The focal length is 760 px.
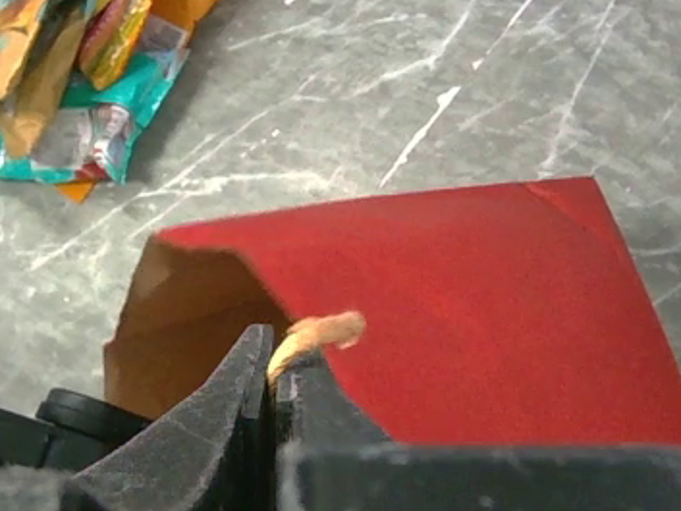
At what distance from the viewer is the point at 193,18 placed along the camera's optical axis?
63.2cm

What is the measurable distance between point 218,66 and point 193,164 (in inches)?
3.75

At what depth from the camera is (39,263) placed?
607 mm

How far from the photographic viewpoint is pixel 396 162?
569 millimetres

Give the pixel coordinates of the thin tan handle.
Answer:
(321, 332)

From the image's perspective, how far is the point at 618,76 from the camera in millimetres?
556

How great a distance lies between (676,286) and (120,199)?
41.7cm

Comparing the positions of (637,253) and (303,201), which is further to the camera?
(303,201)

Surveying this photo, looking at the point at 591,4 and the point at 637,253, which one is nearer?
the point at 637,253

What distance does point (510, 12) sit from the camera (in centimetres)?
59.8

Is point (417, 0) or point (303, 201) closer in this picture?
point (303, 201)

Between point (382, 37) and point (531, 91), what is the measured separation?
13.0 centimetres

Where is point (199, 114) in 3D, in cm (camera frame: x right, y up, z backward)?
(-11.8, 11.7, -62.7)

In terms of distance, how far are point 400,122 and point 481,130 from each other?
62mm

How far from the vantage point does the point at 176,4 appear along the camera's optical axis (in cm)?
63.3

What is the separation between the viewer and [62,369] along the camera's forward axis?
1.855ft

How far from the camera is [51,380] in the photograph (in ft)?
1.85

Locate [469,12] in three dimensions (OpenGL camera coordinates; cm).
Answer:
(10.3, 19.4, -60.6)
